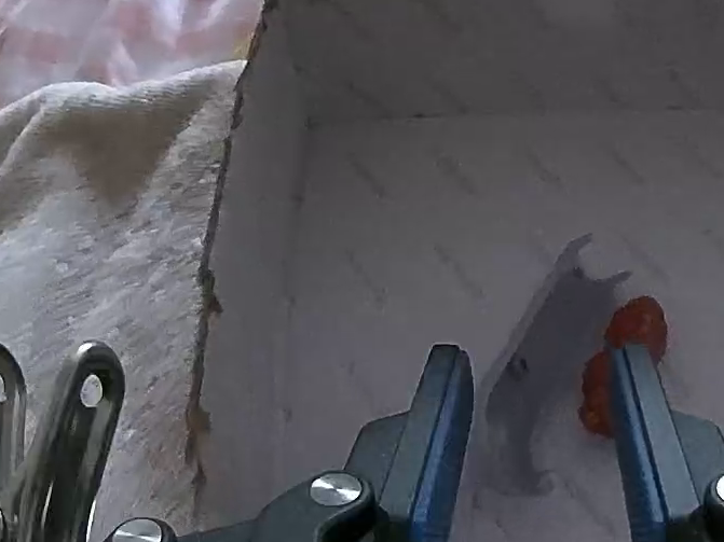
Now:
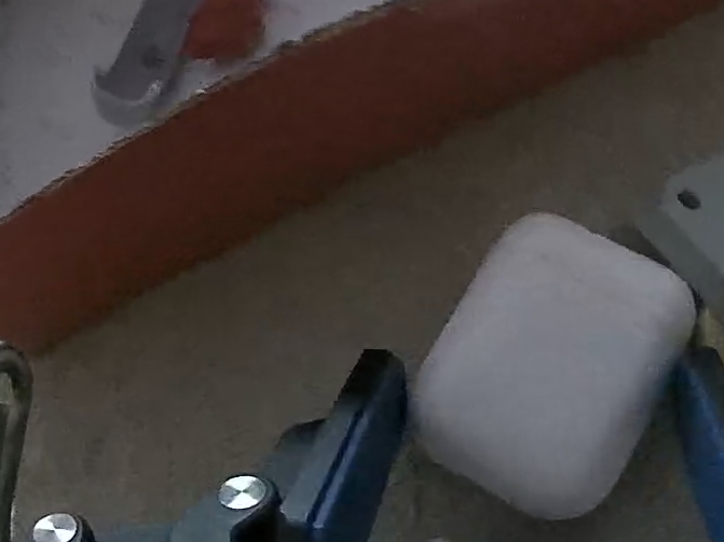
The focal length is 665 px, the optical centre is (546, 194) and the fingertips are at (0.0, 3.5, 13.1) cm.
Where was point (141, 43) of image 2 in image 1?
[518, 356]
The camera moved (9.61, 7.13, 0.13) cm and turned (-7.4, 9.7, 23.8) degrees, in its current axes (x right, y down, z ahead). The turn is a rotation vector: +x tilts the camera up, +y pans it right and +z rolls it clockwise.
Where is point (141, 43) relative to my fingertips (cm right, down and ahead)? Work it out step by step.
In image 1: (518, 356)
Lens distortion: too large to triangulate
Estimated depth ~ 15.8 cm
Right of the camera ~ -11.4 cm
Down from the camera ~ -4.2 cm
Offset = (right, down, depth) - fingertips = (-11.4, -4.2, 15.8) - (0.0, 3.5, 13.1) = (-11.4, -7.7, 2.7) cm
If I closed now, would that point be between the fingertips? no
